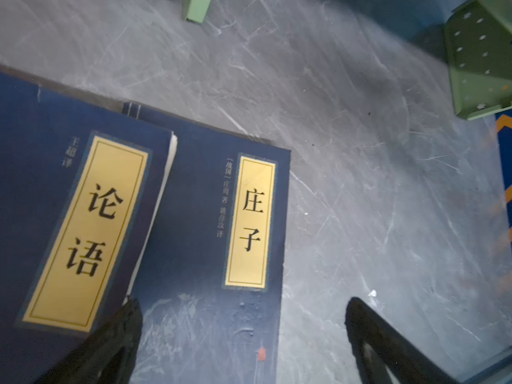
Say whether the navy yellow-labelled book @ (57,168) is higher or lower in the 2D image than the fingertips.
Higher.
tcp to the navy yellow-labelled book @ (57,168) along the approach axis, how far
4.8 cm.
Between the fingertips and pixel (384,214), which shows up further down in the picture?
The fingertips.
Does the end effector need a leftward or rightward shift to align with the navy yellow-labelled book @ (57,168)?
Left.
